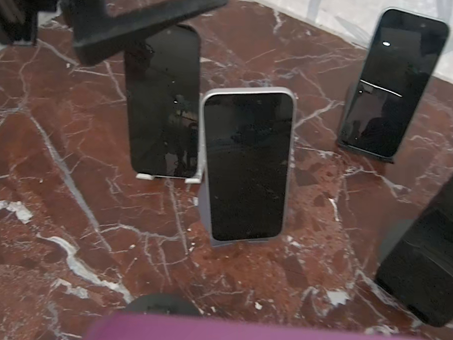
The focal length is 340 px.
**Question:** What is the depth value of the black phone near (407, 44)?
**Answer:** 34.5 cm

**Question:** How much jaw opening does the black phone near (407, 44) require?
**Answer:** 6.8 cm

